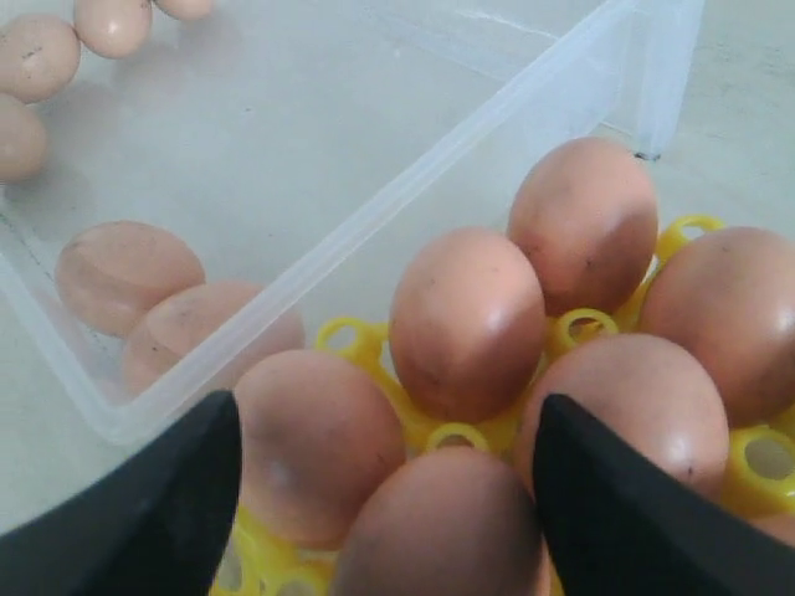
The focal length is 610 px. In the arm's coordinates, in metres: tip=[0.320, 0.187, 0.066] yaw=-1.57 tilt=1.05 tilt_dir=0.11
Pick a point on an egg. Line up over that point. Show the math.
Egg: pixel (441, 522)
Where the gripper would land: (407, 472)
Error right in the image ≈ 0.010 m
Error up in the image ≈ -0.019 m
Image right, in the arm's axes = (cos(yaw), sin(yaw)) = (cos(-1.57), sin(-1.57)) = (0.001, -1.000)
Image up, in the arm's axes = (-sin(yaw), cos(yaw)) = (1.000, 0.001)
Move = error right × image right + error up × image up = 0.010 × (0.001, -1.000) + (-0.019) × (1.000, 0.001) = (-0.019, -0.010) m
Target = tip + move = (0.320, 0.187) + (-0.019, -0.010) = (0.301, 0.177) m
Distance to move = √((-0.019)² + (-0.010)²) = 0.021 m
Lined up already (within 0.02 m)? 0.021 ≥ 0.02, so no
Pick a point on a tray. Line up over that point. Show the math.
Tray: pixel (570, 327)
Where the gripper would land: (407, 472)
Error right in the image ≈ 0.043 m
Error up in the image ≈ 0.042 m
Image right, in the arm's axes = (cos(yaw), sin(yaw)) = (cos(-1.57), sin(-1.57)) = (0.001, -1.000)
Image up, in the arm's axes = (-sin(yaw), cos(yaw)) = (1.000, 0.001)
Move = error right × image right + error up × image up = 0.043 × (0.001, -1.000) + 0.042 × (1.000, 0.001) = (0.042, -0.043) m
Target = tip + move = (0.320, 0.187) + (0.042, -0.043) = (0.362, 0.144) m
Distance to move = √(0.042² + (-0.043)²) = 0.060 m
Lined up already (within 0.02 m)? 0.060 ≥ 0.02, so no
